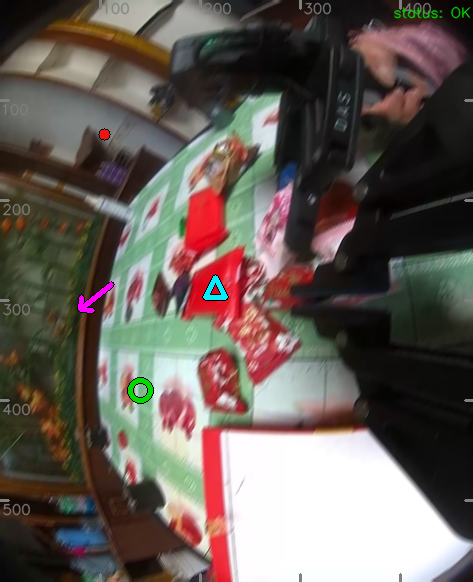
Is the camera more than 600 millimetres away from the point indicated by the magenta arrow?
yes

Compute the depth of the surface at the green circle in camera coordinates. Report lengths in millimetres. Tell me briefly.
The depth is 343 millimetres.

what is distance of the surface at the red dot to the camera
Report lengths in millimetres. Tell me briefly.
I'd estimate 1120 millimetres.

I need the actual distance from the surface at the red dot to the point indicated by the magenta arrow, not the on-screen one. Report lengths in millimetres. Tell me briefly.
I get 1330 millimetres.

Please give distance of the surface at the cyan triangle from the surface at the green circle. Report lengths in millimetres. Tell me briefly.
It comes to 262 millimetres.

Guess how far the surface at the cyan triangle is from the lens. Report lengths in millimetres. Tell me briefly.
Close to 208 millimetres.

